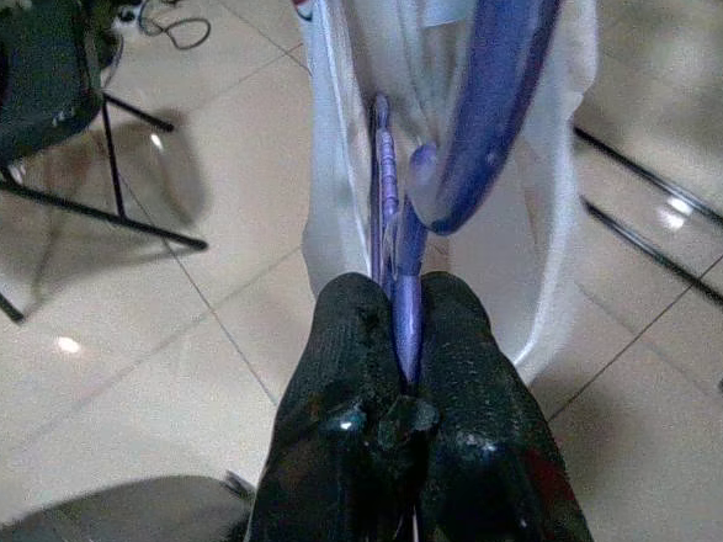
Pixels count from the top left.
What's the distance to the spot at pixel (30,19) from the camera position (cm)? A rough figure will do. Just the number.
89
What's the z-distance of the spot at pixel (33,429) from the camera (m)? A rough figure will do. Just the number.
0.92
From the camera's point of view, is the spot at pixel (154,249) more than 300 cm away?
no
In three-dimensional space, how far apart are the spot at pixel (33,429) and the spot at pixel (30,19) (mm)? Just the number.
763
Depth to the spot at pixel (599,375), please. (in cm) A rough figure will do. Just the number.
80
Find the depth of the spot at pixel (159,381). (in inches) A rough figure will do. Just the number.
37
